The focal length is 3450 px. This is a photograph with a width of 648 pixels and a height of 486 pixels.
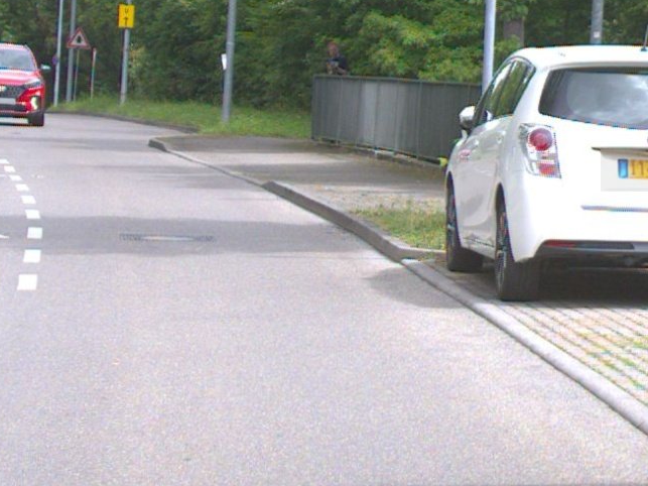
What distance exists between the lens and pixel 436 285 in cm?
2351

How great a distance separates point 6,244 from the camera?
27.5 meters

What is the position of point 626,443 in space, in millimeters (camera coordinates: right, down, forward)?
(1243, 815, 14190)

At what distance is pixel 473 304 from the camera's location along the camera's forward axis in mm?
22071

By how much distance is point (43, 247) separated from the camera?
2745 cm

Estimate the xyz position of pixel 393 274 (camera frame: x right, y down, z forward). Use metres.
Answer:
(0.49, 0.23, 24.50)

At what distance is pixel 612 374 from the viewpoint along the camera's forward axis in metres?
17.0

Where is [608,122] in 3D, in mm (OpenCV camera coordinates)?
(1769, -742, 21450)

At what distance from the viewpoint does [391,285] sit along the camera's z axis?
2348 centimetres

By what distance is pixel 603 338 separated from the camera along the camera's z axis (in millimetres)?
19156

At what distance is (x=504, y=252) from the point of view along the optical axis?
2437 centimetres

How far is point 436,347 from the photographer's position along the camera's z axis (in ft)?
62.0
